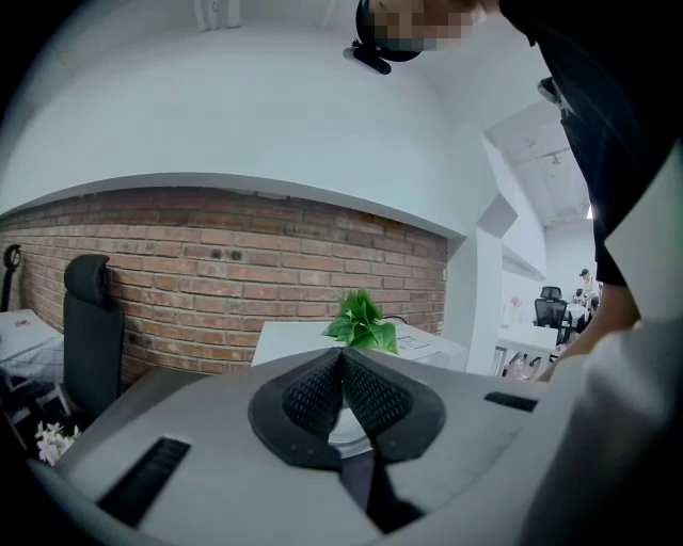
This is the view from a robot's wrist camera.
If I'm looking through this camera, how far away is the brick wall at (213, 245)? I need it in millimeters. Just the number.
462
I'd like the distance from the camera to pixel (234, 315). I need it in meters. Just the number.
0.48
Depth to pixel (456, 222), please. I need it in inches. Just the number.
28
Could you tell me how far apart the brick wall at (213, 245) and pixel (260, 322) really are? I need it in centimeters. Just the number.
31
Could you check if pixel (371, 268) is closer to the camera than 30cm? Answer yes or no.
no
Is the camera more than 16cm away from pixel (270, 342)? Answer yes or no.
yes
